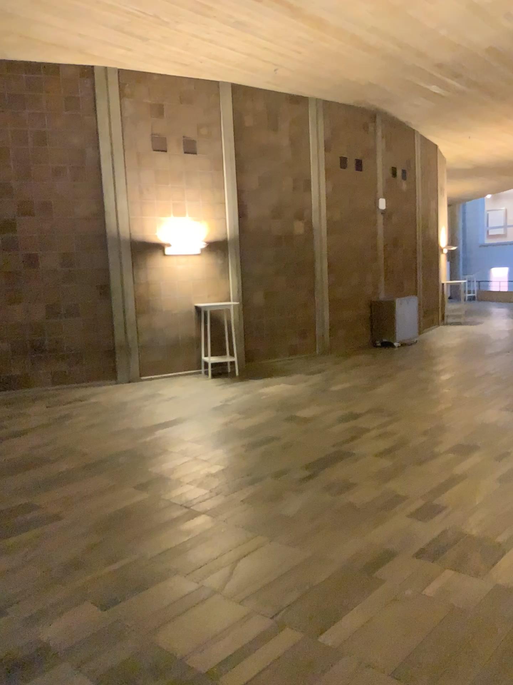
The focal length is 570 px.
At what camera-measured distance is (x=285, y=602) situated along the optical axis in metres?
2.72

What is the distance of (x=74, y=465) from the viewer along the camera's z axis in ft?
16.1

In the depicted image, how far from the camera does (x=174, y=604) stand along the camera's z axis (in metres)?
2.75

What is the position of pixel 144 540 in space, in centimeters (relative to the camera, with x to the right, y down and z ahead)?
(-67, 124, 345)

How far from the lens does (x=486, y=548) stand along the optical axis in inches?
124

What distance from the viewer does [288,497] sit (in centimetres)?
398

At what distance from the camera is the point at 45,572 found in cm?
311

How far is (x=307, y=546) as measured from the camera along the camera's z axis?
328 centimetres

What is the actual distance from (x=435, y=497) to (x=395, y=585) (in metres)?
1.18

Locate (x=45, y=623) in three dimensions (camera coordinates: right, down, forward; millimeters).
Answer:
(-971, 1332, 2641)

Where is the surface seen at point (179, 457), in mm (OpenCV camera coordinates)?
(-665, 1066, 4973)

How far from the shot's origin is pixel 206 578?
2.98 metres

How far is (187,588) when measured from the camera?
288 centimetres

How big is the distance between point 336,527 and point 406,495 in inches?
27.6
